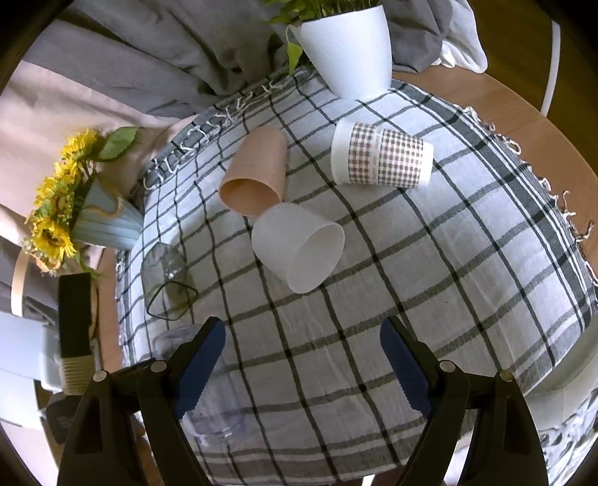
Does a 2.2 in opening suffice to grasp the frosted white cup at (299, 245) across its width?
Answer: No
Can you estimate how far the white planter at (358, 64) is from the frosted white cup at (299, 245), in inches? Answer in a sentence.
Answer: The real-world distance between the frosted white cup at (299, 245) and the white planter at (358, 64) is approximately 10.7 in.
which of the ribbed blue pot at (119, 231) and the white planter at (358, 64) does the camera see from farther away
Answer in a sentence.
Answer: Measured from the camera, the farther of the ribbed blue pot at (119, 231) and the white planter at (358, 64) is the ribbed blue pot.
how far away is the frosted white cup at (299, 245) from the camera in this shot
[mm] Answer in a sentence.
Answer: Along the camera's viewing axis, the frosted white cup at (299, 245) is 168 mm out.
